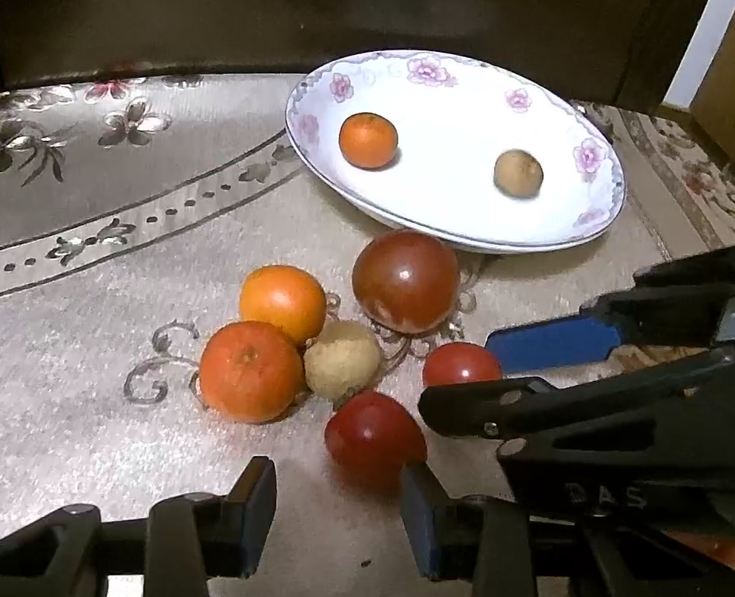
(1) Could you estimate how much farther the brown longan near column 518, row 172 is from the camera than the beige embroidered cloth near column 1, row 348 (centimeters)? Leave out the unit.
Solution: 8.8
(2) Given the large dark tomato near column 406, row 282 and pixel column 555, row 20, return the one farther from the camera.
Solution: pixel column 555, row 20
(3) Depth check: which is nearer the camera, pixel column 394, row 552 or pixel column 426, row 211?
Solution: pixel column 394, row 552
